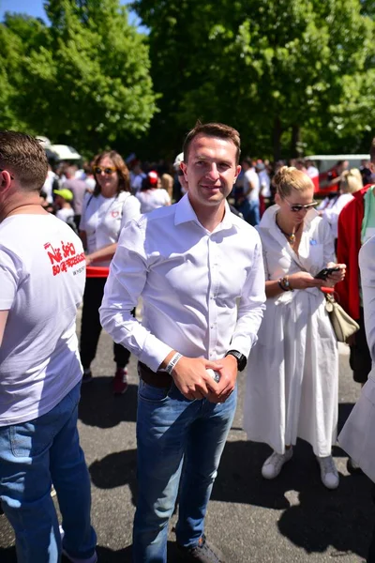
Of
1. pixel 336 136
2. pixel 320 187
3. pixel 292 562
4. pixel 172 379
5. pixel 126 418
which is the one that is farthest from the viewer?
pixel 336 136

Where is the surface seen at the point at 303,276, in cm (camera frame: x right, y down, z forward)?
(67, -3, 270)

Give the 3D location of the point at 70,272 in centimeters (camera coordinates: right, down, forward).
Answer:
(-49, -4, 194)

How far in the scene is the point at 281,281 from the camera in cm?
276

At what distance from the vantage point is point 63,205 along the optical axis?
370 inches

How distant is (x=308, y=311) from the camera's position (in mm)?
2859

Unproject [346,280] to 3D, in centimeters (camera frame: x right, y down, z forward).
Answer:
(104, -1, 304)

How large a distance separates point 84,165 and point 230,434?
1416 cm

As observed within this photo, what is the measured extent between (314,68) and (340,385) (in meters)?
16.4

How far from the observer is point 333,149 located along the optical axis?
121 ft

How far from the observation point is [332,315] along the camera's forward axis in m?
2.89

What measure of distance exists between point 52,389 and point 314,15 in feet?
64.0

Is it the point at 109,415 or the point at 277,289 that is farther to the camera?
the point at 109,415

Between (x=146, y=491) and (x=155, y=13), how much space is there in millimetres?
28828

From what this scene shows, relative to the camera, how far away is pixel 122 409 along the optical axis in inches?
152

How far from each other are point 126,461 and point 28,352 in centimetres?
170

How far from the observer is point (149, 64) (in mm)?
23500

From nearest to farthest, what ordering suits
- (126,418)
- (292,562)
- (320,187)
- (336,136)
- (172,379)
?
1. (172,379)
2. (292,562)
3. (126,418)
4. (320,187)
5. (336,136)

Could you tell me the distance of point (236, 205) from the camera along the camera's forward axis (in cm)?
1255

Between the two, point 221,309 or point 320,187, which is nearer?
point 221,309

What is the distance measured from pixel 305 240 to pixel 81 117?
21.1 metres

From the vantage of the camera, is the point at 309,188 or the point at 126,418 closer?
the point at 309,188

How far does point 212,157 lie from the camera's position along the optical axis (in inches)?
72.1
